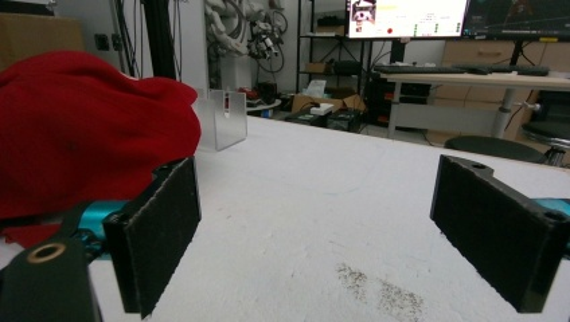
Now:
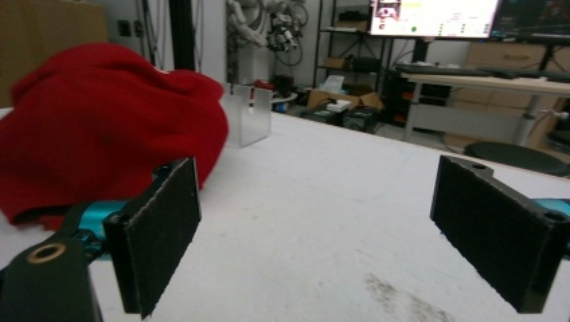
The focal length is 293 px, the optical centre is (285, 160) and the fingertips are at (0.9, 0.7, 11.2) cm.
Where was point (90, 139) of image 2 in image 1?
[52, 145]
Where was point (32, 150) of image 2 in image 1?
out of view
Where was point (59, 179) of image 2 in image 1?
[22, 187]
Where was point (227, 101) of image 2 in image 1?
[202, 105]
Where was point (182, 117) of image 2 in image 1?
[150, 121]
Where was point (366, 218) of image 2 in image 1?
[340, 210]
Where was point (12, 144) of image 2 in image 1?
out of view
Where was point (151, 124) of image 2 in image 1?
[117, 128]
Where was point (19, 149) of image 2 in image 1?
out of view
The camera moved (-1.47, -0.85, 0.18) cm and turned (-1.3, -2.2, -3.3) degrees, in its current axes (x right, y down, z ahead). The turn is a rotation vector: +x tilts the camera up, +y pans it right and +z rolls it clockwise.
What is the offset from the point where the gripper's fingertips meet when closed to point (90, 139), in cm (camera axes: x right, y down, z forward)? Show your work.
Same point in image 1: (52, 145)
Lens distortion: small
With the camera's turn undone = (52, 145) rotated by (1.3, 2.2, 3.3) degrees = (71, 126)
Parallax in x = 71 − 90 = -19 px
Pixels from centre = 71 − 285 = -214 px
Depth = (focal length × move right − pixels from centre × move ahead) ÷ parallax = (293 × (-1.47) − (-214) × 0.18) ÷ (-19) = (-430.71 − (-38.52)) ÷ (-19) = -392.19 ÷ (-19) = 20.6 cm
Right of the camera = (x − centre x) × depth ÷ focal length = (90 − 285) × 20.6 ÷ 293 = -13.7 cm
Down from the camera = (y − centre y) × depth ÷ focal length = (139 − 160) × 20.6 ÷ 293 = -1.5 cm
Offset = (right, down, depth) − fingertips = (-13.7, -1.5, 20.6) − (0.9, 0.7, 11.2) = (-14.6, -2.2, 9.4) cm
Between the fingers? no
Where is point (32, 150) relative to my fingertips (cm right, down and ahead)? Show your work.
Same point in image 1: out of view, so can't triangulate
Depth ≈ 19.5 cm
Right of the camera ≈ -17.0 cm
Down from the camera ≈ -0.6 cm
Offset = (right, down, depth) − fingertips = (-17.0, -0.6, 19.5) − (0.9, 0.7, 11.2) = (-17.9, -1.3, 8.3) cm
Between the fingers? no
